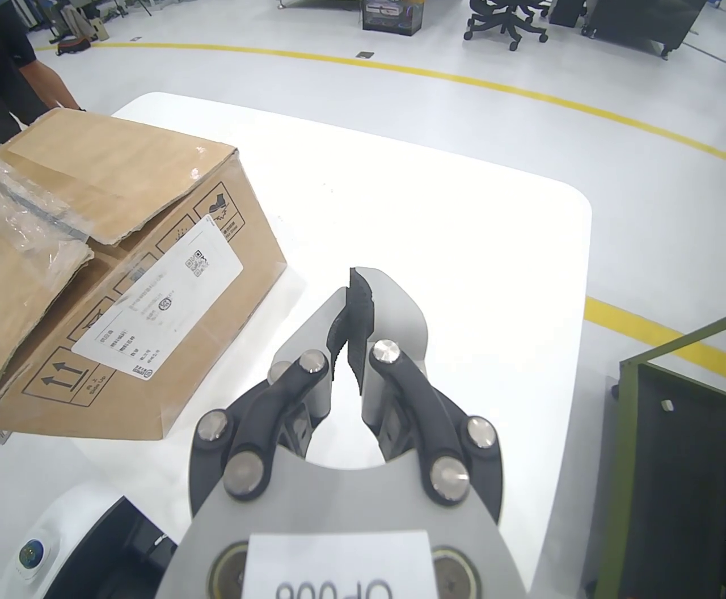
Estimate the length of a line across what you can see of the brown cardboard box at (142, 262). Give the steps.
True size ≈ 28.9 cm
Opposite edges: (142, 125), (142, 439)
Size in the image = 439 - 125 = 314 px
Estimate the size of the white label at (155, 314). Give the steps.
True size ≈ 12.7 cm
Opposite edges: (108, 365), (226, 241)
Size in the image = √((226 - 108)² + (365 - 241)²) = 171 px
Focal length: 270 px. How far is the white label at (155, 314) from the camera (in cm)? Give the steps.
Depth = focal length × true size / size in the image = 270 × 12.7 / 171 = 20.1 cm
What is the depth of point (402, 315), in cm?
10.1
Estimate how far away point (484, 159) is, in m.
1.343
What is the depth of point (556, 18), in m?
2.206
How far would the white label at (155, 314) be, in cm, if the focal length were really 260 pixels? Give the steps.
Depth = focal length × true size / size in the image = 260 × 12.7 / 171 = 19.3 cm
